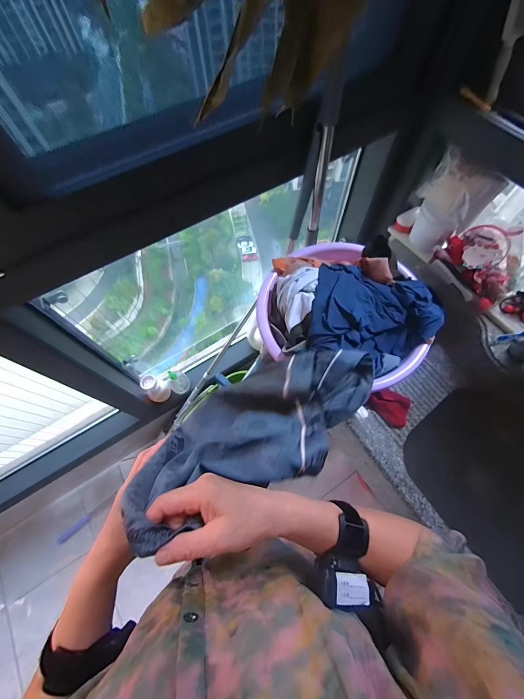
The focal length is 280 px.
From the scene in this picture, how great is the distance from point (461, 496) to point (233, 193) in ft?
3.58

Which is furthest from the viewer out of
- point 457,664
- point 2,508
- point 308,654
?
point 2,508

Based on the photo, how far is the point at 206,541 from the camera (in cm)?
25.5

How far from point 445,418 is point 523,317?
0.39 metres

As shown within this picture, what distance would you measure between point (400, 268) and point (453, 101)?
0.39m

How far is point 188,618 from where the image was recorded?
0.26 m

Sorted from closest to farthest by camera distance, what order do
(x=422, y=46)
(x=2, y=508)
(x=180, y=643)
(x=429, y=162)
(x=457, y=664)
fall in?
(x=457, y=664) → (x=180, y=643) → (x=422, y=46) → (x=429, y=162) → (x=2, y=508)

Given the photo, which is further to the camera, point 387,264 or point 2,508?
point 2,508

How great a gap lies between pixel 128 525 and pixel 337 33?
0.47m

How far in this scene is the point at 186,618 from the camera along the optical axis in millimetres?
262

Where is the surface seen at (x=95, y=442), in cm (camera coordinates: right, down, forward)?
(-74.7, 41.7, 125.0)

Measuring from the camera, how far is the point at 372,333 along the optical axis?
0.61 m

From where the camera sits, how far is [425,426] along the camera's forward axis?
99.1 centimetres

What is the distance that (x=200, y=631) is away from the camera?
24.9 cm

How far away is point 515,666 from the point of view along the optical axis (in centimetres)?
17.7

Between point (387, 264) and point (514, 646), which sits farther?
point (387, 264)

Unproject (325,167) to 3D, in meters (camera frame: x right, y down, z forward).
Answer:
(0.132, -0.375, 0.574)

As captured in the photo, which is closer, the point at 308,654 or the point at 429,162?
the point at 308,654

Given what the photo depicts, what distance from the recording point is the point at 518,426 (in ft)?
2.68

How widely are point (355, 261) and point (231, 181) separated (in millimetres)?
352

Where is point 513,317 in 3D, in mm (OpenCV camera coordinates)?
(709, -91, 785)

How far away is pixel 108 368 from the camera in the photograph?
1.11 m

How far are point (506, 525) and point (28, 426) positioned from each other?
5.827ft
